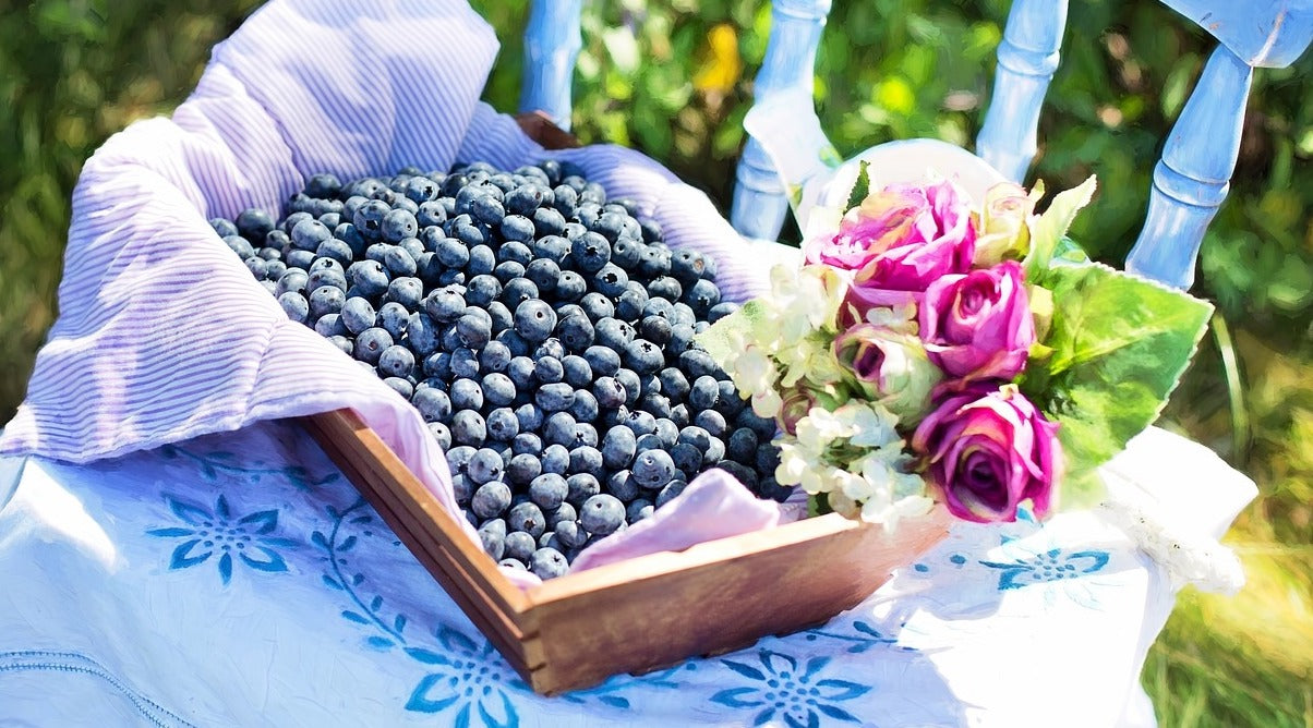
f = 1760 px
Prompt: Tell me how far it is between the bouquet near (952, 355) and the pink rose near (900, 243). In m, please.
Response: 0.059

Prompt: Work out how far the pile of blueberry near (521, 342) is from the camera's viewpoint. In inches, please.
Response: 32.4

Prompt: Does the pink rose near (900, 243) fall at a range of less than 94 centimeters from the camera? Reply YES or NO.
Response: YES

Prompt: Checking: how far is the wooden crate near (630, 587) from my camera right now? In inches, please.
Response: 26.6

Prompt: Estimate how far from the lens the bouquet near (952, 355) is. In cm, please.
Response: 71.2

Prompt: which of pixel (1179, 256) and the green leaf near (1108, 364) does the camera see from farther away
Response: pixel (1179, 256)

